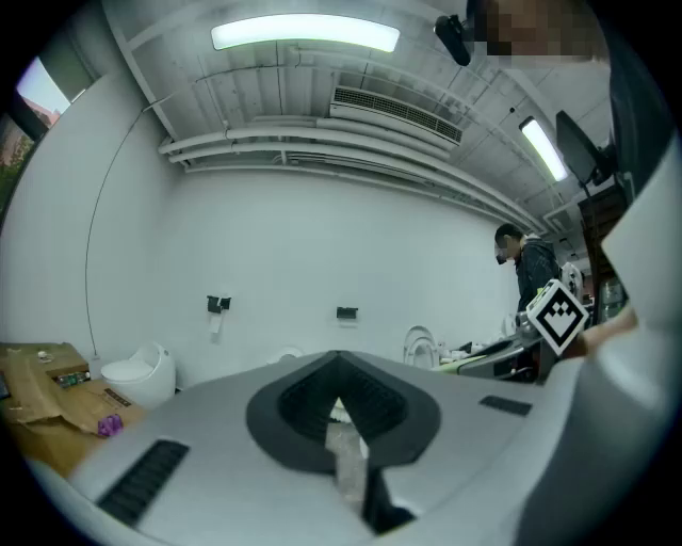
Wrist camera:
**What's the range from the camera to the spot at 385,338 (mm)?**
1424 millimetres.

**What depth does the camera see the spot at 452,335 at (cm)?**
154.7 centimetres.

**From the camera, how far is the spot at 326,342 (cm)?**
133.7 centimetres.

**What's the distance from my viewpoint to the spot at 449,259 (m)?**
1.757 metres.

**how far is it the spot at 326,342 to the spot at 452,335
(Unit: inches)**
55.7 inches.

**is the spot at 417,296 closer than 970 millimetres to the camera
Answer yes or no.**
No.

